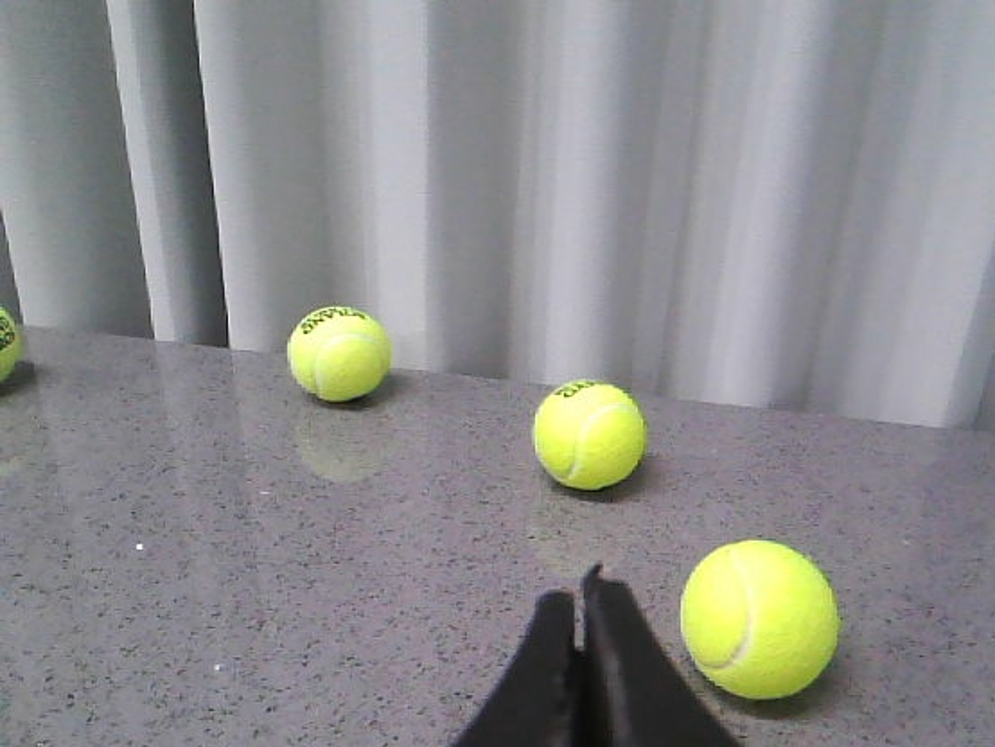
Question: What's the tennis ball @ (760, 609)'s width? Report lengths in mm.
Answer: about 64 mm

